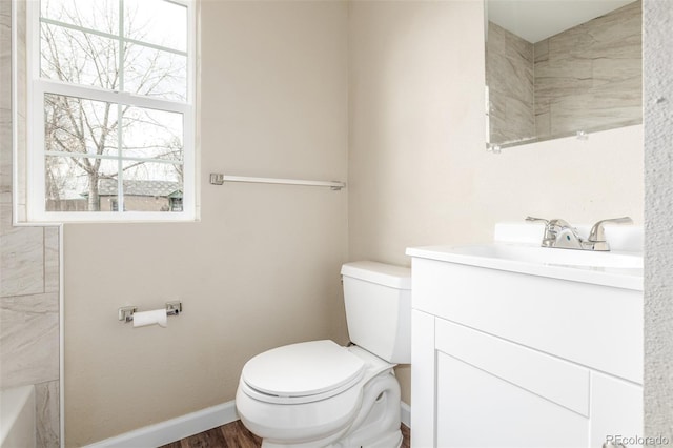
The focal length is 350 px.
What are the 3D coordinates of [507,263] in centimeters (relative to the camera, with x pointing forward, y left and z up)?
(77, -38, -9)

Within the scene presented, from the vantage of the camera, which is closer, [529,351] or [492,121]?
[529,351]

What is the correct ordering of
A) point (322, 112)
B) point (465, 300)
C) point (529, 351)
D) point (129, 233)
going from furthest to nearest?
point (322, 112)
point (129, 233)
point (465, 300)
point (529, 351)

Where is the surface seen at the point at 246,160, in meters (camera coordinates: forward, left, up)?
(1.70, 0.44, 0.31)

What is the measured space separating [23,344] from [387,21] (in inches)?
80.7

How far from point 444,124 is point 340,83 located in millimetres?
815

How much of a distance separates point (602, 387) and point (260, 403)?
0.92m

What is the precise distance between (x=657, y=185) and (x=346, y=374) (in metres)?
1.09

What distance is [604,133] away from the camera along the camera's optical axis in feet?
3.28

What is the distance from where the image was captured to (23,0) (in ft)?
4.25

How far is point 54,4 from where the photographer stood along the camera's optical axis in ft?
4.59

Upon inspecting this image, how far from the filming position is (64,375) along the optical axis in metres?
1.32

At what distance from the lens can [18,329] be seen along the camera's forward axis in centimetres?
124

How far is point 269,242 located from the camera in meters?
1.77

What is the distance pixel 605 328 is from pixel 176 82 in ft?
5.98

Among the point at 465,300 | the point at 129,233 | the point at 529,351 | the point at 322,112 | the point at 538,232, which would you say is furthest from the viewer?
the point at 322,112

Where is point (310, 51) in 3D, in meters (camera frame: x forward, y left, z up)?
(1.90, 0.14, 0.95)

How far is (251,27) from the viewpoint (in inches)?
67.4

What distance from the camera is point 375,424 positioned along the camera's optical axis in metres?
1.43

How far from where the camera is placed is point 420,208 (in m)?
1.55

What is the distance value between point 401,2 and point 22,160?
5.63 feet

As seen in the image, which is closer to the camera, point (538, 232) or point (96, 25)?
point (538, 232)
